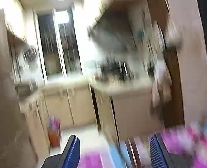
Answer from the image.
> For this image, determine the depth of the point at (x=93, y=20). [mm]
About 2722 mm from the camera.
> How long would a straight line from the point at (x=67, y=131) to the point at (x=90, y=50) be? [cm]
Roughly 156.1 cm.
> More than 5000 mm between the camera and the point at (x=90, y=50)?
No
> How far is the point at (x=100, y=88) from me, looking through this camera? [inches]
Looks like 88.5 in.
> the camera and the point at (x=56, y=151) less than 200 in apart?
Yes
